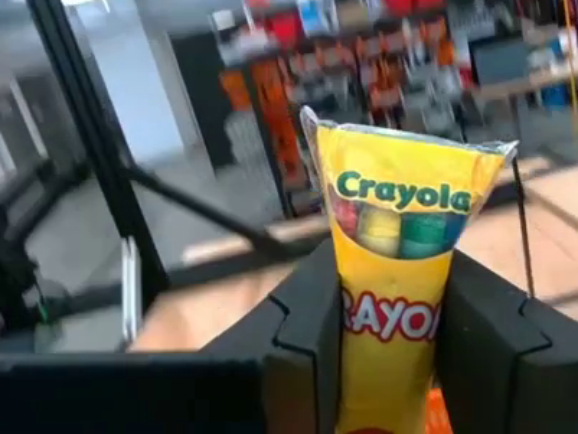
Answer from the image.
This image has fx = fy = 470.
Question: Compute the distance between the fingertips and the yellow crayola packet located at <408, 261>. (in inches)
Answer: 1.1

